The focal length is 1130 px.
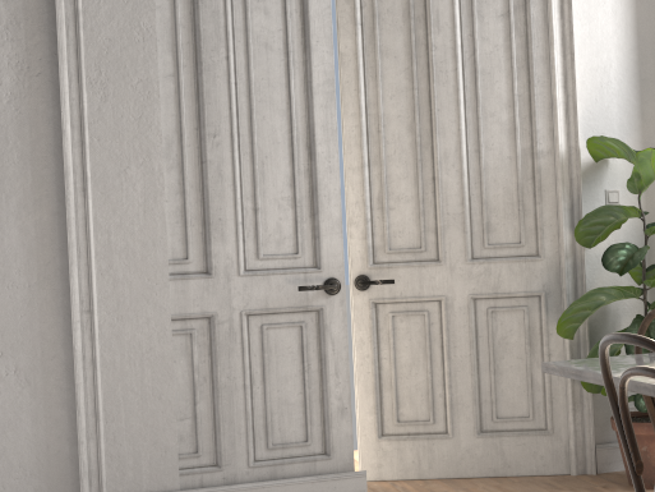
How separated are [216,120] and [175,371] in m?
1.12

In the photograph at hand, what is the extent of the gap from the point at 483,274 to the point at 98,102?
6.42 feet

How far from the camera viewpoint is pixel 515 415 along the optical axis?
5.49 meters

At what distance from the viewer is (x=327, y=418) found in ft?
17.0

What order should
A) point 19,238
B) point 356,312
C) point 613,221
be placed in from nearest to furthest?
point 19,238 → point 613,221 → point 356,312

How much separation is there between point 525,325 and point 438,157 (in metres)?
0.93

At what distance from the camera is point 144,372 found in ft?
16.4

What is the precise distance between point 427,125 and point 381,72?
35 cm

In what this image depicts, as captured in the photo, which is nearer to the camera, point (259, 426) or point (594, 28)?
point (259, 426)

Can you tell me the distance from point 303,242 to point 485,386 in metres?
1.18

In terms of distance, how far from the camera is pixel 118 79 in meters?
5.01

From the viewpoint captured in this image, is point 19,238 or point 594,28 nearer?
point 19,238

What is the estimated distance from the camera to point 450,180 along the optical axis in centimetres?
554

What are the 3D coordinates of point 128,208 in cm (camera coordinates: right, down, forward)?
(-85, -16, 500)

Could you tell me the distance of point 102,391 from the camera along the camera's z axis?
497 cm

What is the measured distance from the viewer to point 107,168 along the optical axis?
4.99 m

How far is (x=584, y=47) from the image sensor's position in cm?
547

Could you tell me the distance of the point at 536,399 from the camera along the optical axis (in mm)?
5475

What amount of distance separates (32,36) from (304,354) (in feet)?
5.90

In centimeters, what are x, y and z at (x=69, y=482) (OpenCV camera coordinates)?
(-108, 100, 493)

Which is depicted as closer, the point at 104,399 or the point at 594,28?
the point at 104,399

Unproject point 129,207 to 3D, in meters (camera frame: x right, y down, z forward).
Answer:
(-0.85, -0.16, 5.00)

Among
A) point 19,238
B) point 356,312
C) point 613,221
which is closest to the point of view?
point 19,238
